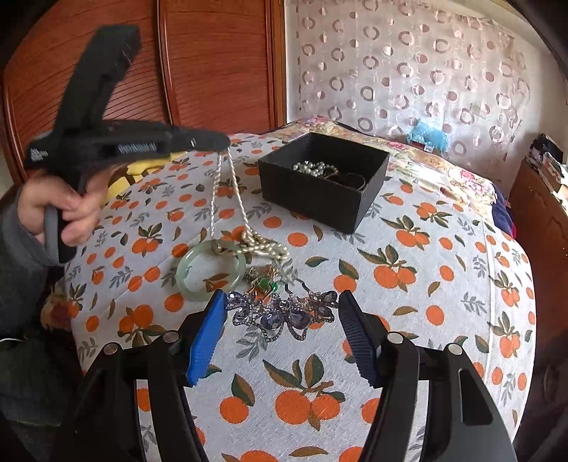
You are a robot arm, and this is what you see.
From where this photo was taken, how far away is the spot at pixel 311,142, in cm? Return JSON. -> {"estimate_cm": 31.2}
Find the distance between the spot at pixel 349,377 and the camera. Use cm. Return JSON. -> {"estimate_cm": 13.1}
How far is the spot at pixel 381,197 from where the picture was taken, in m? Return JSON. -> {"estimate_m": 0.278}
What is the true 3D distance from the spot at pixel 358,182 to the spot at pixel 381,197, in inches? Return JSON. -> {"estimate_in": 1.8}
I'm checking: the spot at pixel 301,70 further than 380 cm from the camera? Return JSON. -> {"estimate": false}
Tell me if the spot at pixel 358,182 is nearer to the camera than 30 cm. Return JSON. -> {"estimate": true}
